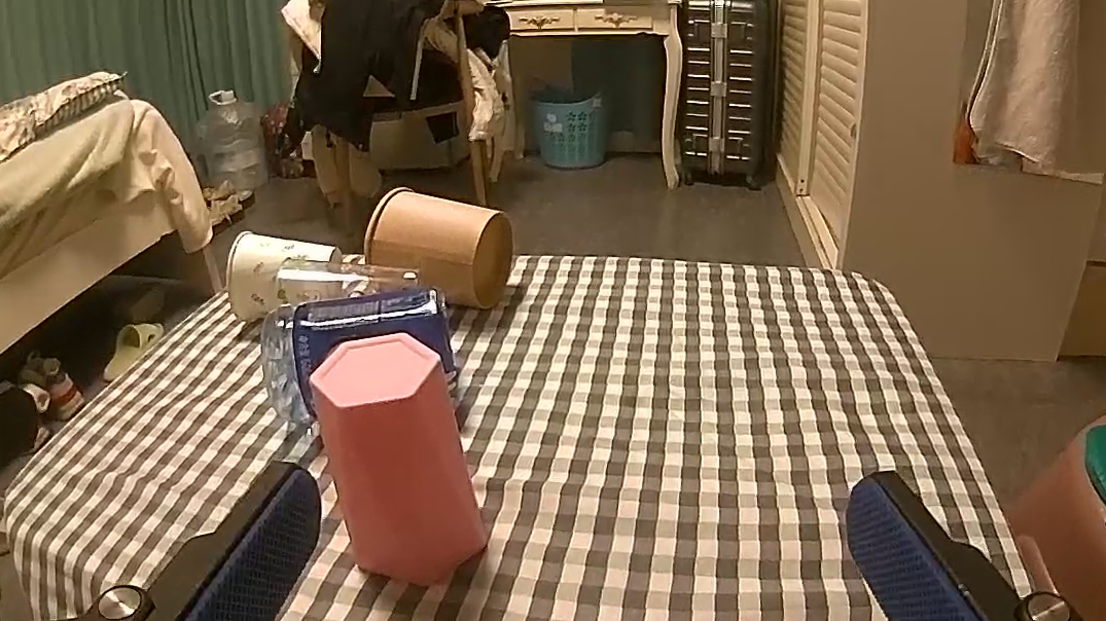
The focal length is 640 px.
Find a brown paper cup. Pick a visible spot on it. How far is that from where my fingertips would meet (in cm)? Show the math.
Where the fingertips would meet: at (592, 461), depth: about 12.9 cm
Brown paper cup: at (452, 244), depth: about 43.7 cm
Forward = object depth - fingertip depth = 43.7 - 12.9 = 30.8 cm
Right of the fingertips: about -9.5 cm
Down from the fingertips: about -6.6 cm
Straight-line distance = sqrt(forward^2 + right^2 + down^2) = sqrt(30.8^2 + (-9.5)^2 + (-6.6)^2) = 32.9 cm
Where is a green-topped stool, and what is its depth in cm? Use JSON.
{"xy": [1092, 522], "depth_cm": 31.0}
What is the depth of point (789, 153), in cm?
214.3
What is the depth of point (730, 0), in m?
2.044
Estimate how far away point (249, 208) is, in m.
2.351
